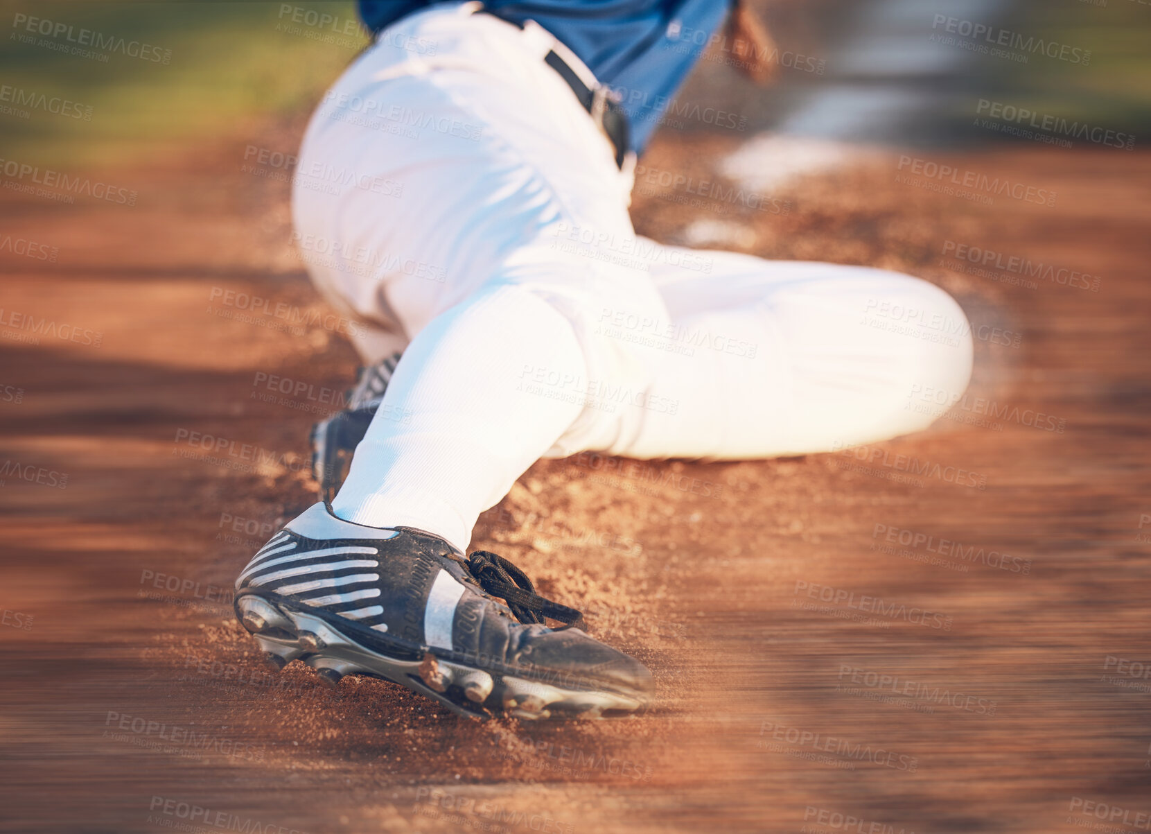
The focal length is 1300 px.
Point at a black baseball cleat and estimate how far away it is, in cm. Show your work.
Pixel: (428, 621)
Opposite edges: (245, 569), (649, 690)
Span in pixels = sqrt((649 - 245)^2 + (690 - 569)^2) = 422 px
Physical span: about 29.0 cm
Depth = focal length * physical span / span in pixels = 1300 * 29.0 / 422 = 89.3 cm
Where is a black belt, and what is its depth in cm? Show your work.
Pixel: (588, 99)
Opposite edges: (489, 10), (628, 145)
Span in pixels = sqrt((628 - 489)^2 + (145 - 10)^2) = 194 px
Physical span: about 19.5 cm
Depth = focal length * physical span / span in pixels = 1300 * 19.5 / 194 = 130.7 cm
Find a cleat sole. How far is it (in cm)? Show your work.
Pixel: (423, 670)
Opposite edges: (243, 622), (640, 708)
Span in pixels = sqrt((640 - 243)^2 + (708 - 622)^2) = 406 px
Physical span: about 28.1 cm
Depth = focal length * physical span / span in pixels = 1300 * 28.1 / 406 = 90.0 cm
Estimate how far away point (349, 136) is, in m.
1.214
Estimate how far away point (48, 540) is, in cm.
118.5
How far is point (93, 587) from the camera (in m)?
1.109
